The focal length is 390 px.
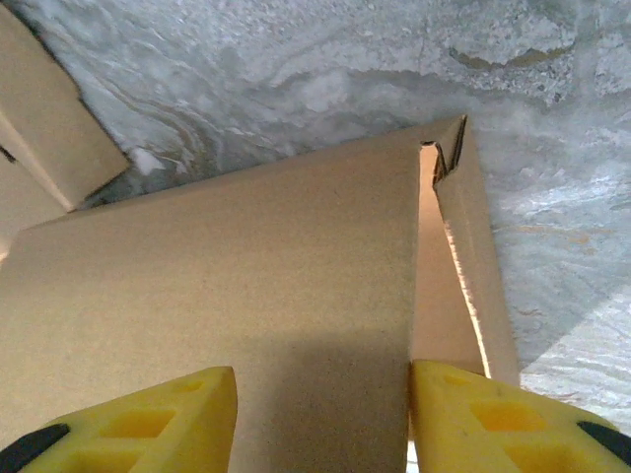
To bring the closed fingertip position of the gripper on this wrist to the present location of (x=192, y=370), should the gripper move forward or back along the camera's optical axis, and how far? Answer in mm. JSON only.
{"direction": "forward", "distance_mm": 33}

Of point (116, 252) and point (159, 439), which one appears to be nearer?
point (159, 439)

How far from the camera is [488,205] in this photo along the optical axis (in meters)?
0.173

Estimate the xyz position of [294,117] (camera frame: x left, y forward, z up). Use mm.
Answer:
(11, 186, 58)

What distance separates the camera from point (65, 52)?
0.716 ft

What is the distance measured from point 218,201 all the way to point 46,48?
16.4 centimetres

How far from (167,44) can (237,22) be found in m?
0.044

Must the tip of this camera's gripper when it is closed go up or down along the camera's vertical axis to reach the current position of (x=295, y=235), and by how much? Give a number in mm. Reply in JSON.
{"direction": "up", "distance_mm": 36}

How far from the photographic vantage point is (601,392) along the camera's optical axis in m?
0.206

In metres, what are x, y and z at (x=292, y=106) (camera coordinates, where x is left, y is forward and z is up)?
(0.012, 0.183, 0.062)

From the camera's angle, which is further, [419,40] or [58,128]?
[58,128]

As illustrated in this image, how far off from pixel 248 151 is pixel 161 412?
158 mm

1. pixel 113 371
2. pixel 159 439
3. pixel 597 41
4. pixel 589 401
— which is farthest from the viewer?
pixel 589 401

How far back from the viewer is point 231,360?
4.72 inches

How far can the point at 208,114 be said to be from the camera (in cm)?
20.4

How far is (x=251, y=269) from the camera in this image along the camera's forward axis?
5.17 inches

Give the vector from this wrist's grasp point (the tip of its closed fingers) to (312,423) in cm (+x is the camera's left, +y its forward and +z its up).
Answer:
(0.2, 0.4, -1.2)

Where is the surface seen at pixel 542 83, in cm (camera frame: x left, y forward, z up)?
(-8.2, 13.9, 5.6)

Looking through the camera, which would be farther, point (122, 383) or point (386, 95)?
point (386, 95)

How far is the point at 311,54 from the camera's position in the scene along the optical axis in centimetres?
16.6

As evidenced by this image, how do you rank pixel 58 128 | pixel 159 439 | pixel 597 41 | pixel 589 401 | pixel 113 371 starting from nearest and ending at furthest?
pixel 159 439, pixel 597 41, pixel 113 371, pixel 589 401, pixel 58 128

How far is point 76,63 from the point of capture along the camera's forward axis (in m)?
0.220

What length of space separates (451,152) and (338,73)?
0.066m

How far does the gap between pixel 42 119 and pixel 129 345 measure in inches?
7.20

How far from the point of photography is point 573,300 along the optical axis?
0.598 ft

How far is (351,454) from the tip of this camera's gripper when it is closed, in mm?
18

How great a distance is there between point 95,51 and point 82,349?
159 millimetres
